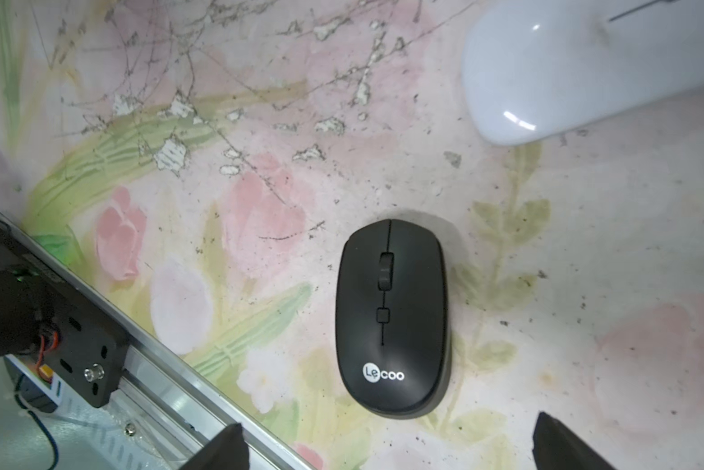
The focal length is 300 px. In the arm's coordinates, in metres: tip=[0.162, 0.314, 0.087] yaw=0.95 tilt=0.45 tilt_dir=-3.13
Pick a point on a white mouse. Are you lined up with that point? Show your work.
White mouse: at (562, 62)
Going straight down, the gripper lands at: (419, 370)
Offset right in the picture ~ 0.052 m
Offset up in the picture ~ 0.118 m
Picture right, in the arm's axes = (cos(yaw), sin(yaw)) = (cos(0.95), sin(0.95)) = (0.582, 0.813)
Picture up, in the arm's axes = (-sin(yaw), cos(yaw)) = (-0.813, 0.582)
Move = offset right * picture right + offset up * picture up = 0.052 * (0.582, 0.813) + 0.118 * (-0.813, 0.582) = (-0.066, 0.111) m
New position = tip + move = (0.162, 0.314) + (-0.066, 0.111) = (0.096, 0.425) m
Length of the move = sqrt((-0.066)**2 + 0.111**2) = 0.129 m
Lined up (within 0.02 m)? 0.129 >= 0.02, so no
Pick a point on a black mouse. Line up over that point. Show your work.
Black mouse: at (391, 290)
Going straight down, the gripper lands at: (419, 370)
Offset right in the picture ~ -0.014 m
Offset up in the picture ~ 0.034 m
Picture right, in the arm's axes = (cos(yaw), sin(yaw)) = (cos(0.95), sin(0.95)) = (0.582, 0.813)
Picture up, in the arm's axes = (-sin(yaw), cos(yaw)) = (-0.813, 0.582)
Move = offset right * picture right + offset up * picture up = -0.014 * (0.582, 0.813) + 0.034 * (-0.813, 0.582) = (-0.036, 0.008) m
New position = tip + move = (0.162, 0.314) + (-0.036, 0.008) = (0.126, 0.322) m
Length of the move = sqrt((-0.036)**2 + 0.008**2) = 0.037 m
Already lined up (within 0.02 m)? 0.037 >= 0.02, so no
